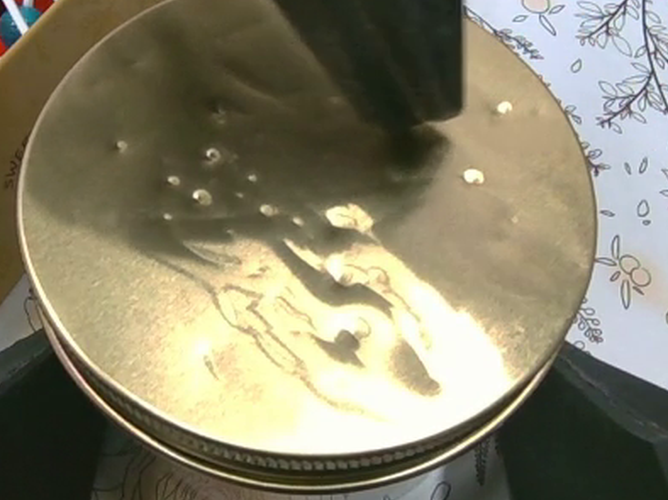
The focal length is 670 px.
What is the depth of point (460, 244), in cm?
8.9
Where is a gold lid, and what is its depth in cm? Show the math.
Position in the image: (299, 290)
Edges: (21, 183), (585, 286)
Size in the image = sqrt((585 - 21)^2 + (286 - 183)^2) = 573 px
True size: about 7.8 cm
Depth = focal length * true size / size in the image = 670 * 7.8 / 573 = 9.1 cm
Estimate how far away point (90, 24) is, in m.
0.146
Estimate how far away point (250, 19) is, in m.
0.107
